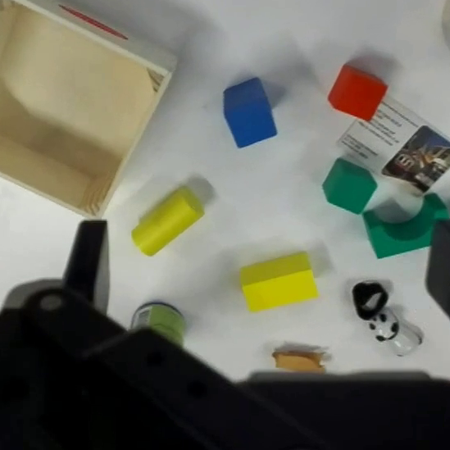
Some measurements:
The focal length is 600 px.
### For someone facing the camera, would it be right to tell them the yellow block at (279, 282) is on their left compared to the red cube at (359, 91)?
no

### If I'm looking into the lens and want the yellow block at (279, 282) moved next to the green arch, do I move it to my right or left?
left

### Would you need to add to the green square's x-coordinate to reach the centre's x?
no

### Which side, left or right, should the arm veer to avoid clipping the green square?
left

